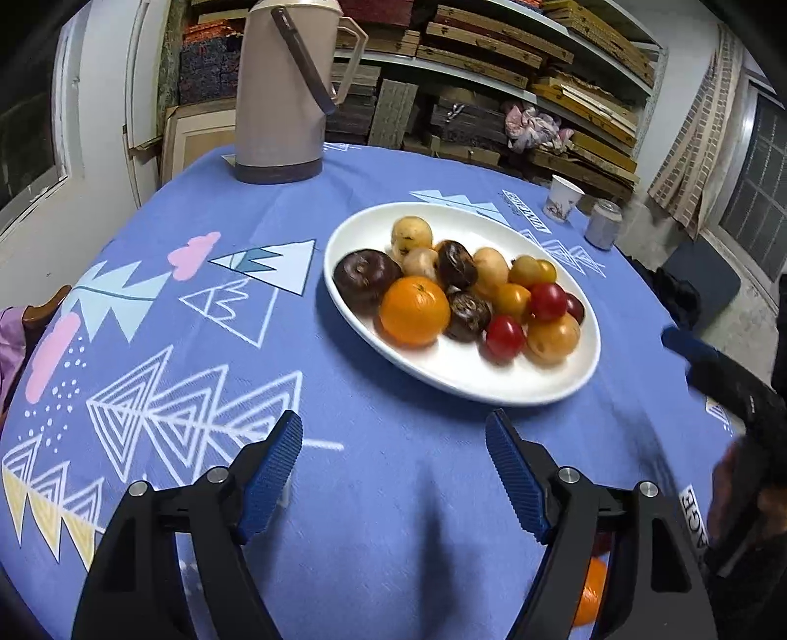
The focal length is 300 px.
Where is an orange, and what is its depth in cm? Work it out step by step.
Pixel: (413, 309)
Opposite edges: (390, 335), (438, 286)
Apparent size = √((438 − 390)² + (335 − 286)²) = 69 px
True size ≈ 4.6 cm
Distance = focal length × true size ÷ apparent size = 300 × 4.6 ÷ 69 = 20.0 cm
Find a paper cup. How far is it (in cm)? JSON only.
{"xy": [564, 194], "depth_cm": 47.6}
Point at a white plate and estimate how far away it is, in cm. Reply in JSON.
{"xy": [455, 368], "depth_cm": 21.1}
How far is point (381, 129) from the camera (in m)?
1.18
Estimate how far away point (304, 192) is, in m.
0.39
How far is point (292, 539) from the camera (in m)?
0.12
